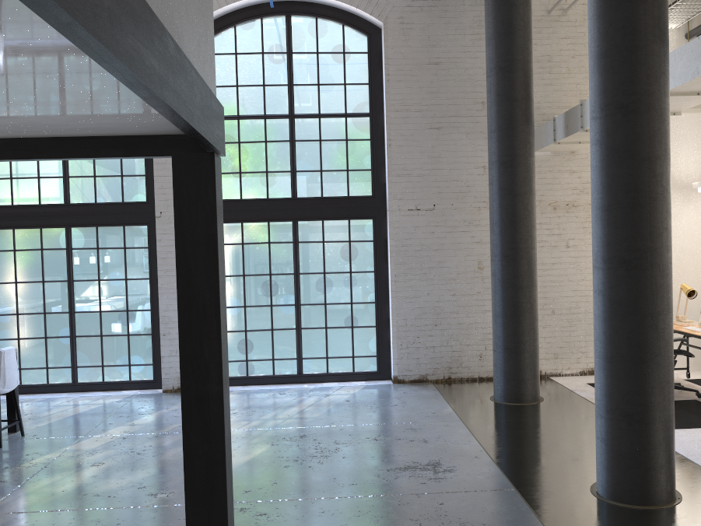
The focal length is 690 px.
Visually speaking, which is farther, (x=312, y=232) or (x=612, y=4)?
(x=312, y=232)

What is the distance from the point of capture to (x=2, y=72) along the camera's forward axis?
1.72 m

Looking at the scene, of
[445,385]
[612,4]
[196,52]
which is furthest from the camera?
[445,385]

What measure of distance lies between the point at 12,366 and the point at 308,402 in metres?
3.20

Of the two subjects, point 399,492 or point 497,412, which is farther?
point 497,412

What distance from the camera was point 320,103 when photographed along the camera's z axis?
933 centimetres

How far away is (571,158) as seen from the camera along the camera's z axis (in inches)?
360

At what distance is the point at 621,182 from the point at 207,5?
3178 millimetres

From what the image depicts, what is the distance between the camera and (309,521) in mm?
4604

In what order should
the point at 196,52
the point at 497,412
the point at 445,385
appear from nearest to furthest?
1. the point at 196,52
2. the point at 497,412
3. the point at 445,385

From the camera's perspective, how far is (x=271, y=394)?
28.6 ft

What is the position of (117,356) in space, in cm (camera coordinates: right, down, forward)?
(-314, 126, 930)

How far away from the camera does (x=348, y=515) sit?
15.4ft

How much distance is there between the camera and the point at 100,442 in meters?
6.73

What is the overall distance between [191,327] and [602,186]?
3.29 meters

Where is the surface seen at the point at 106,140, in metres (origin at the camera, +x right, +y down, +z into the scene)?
(-0.94, -0.47, 2.67)

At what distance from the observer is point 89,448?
21.4ft

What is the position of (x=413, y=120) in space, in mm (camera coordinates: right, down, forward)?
(827, -1872, 9053)

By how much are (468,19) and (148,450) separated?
657cm

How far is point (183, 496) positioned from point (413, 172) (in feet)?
17.4

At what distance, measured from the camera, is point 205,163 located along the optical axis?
2.56 meters

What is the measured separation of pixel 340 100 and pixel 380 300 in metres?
2.76

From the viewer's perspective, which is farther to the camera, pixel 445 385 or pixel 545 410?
pixel 445 385
